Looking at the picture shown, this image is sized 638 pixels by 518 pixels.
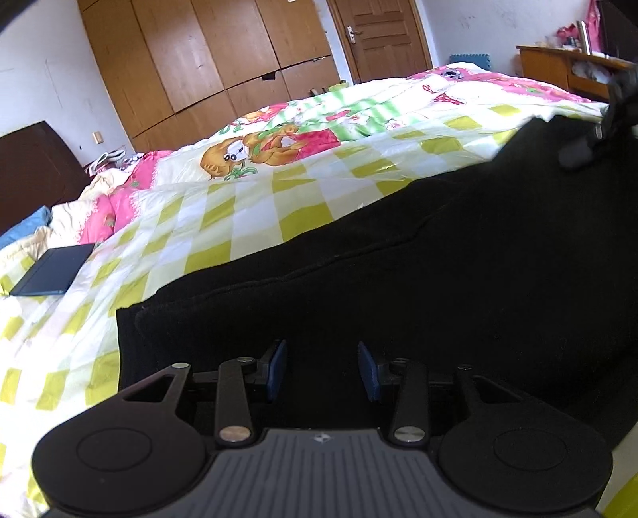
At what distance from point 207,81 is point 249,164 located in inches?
67.82

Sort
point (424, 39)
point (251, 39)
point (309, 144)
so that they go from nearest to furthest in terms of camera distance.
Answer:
point (309, 144) < point (251, 39) < point (424, 39)

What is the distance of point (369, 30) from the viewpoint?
6.705 feet

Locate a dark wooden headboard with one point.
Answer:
[31,171]

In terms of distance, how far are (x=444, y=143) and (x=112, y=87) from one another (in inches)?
95.52

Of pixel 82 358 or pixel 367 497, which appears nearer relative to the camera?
pixel 367 497

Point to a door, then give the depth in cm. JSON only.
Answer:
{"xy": [379, 36], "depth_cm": 209.4}

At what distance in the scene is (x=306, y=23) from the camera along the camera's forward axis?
156.9cm

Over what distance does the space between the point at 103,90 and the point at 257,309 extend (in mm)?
2489

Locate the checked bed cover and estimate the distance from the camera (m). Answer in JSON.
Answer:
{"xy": [239, 222], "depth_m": 0.335}

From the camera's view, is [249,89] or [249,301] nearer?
[249,301]

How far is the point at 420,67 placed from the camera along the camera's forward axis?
2.350 meters

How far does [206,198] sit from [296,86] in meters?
1.910

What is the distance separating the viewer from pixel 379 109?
61.1 centimetres

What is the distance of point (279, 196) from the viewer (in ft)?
1.166

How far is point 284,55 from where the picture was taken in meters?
1.696

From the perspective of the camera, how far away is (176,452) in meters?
0.049

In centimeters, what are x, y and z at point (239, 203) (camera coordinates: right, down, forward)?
(-11.1, -9.7, 37.7)

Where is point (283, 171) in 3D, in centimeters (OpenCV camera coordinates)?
(-6.4, -17.1, 46.5)

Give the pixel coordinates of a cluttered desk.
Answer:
(566, 67)

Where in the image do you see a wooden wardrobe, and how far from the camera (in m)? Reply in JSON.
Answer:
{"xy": [199, 59], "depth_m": 1.568}

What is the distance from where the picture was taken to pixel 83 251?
0.526m
